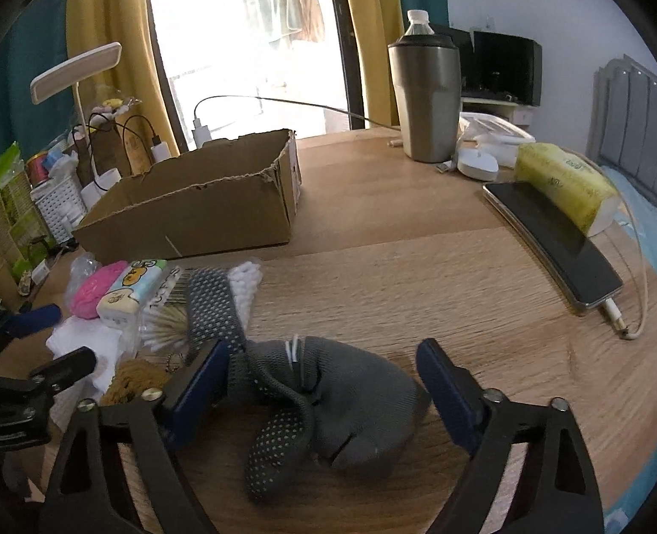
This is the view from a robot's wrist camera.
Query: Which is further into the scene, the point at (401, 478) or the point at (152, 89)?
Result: the point at (152, 89)
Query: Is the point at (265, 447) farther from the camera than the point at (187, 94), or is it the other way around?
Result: the point at (187, 94)
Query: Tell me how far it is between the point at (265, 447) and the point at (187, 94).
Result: ~231.8 centimeters
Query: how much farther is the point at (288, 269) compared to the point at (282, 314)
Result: ~3.0 centimeters
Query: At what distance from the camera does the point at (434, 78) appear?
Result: ~22.0 centimeters
